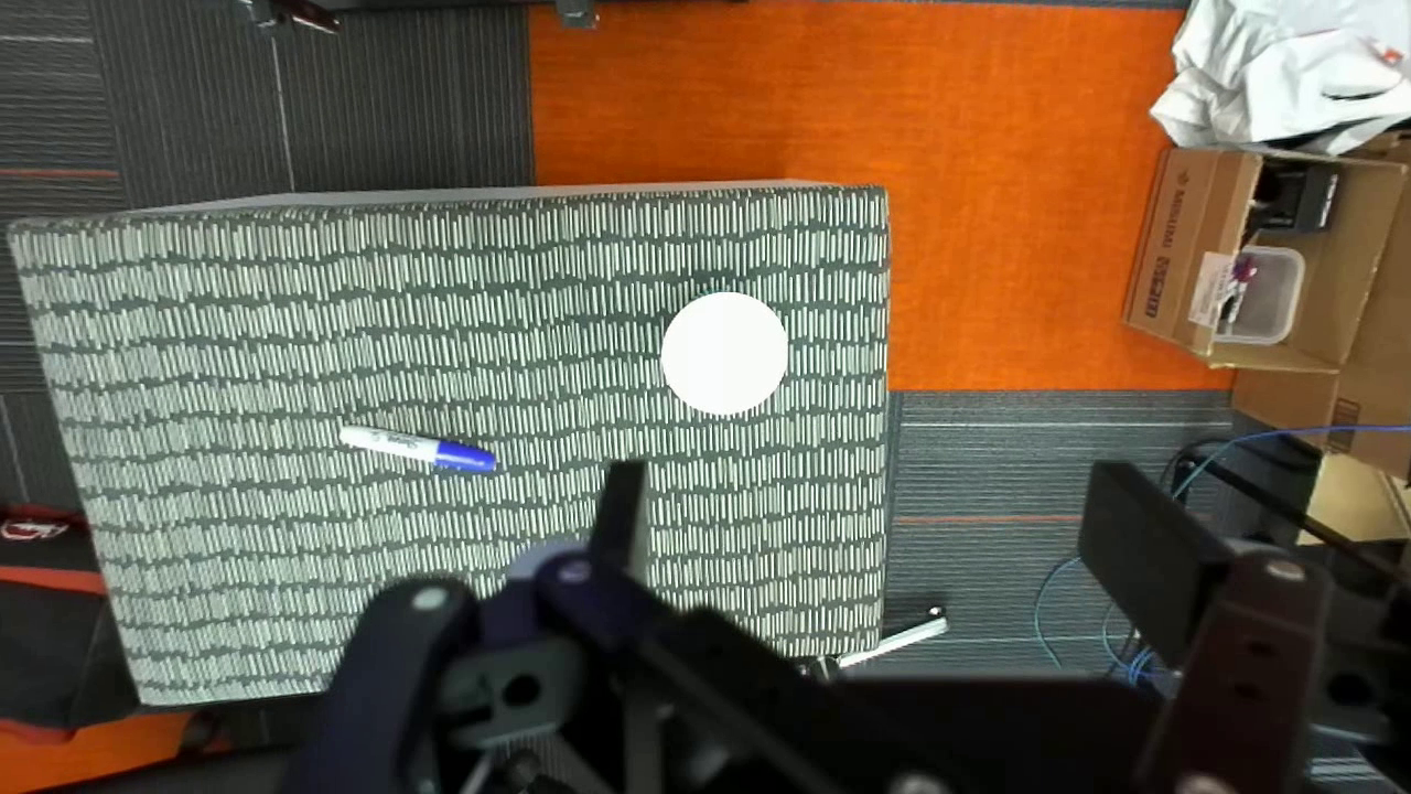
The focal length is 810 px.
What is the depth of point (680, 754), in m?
0.102
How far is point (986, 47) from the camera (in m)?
1.298
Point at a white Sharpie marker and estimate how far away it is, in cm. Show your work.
Pixel: (443, 453)
Opposite edges: (339, 435), (494, 462)
Size in pixels = √((494 - 339)² + (462 - 435)²) = 157 px
Physical size ≈ 13.7 cm
Depth = focal length · physical size / size in pixels = 810 · 13.7 / 157 = 70.7 cm
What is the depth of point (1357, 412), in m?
1.253
